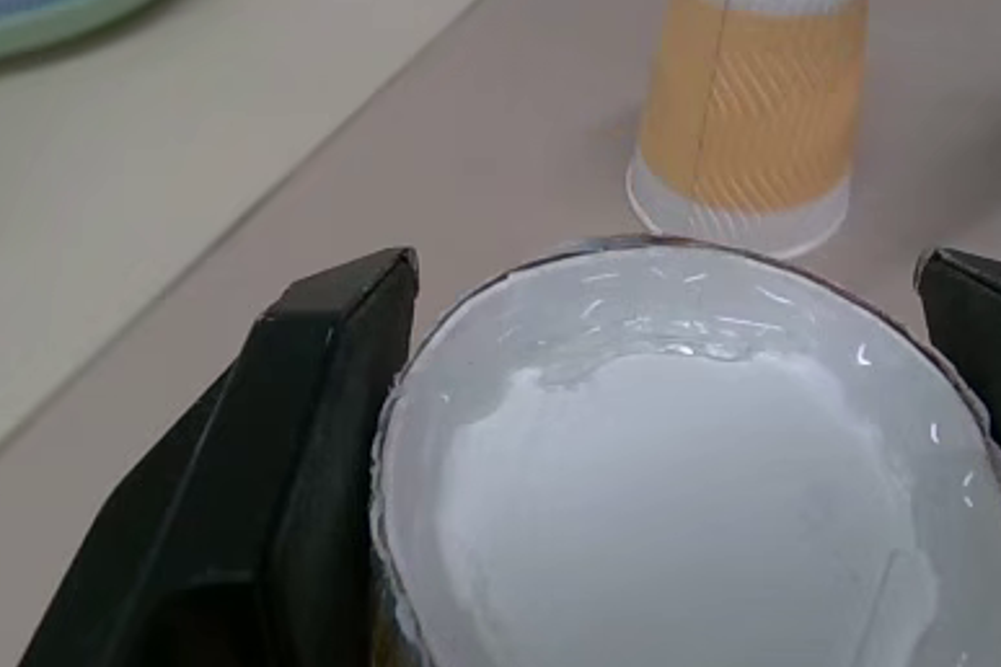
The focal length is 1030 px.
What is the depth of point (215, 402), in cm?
7.1
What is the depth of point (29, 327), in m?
0.285
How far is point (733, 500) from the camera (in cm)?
7.8
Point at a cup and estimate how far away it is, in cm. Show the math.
Pixel: (743, 158)
Opposite edges: (657, 58), (860, 99)
Span in pixels = √((860 − 657)² + (99 − 58)²) = 207 px
Physical span ≈ 5.9 cm
Distance from the camera = focal length × physical span ÷ span in pixels = 1030 × 5.9 ÷ 207 = 29.4 cm
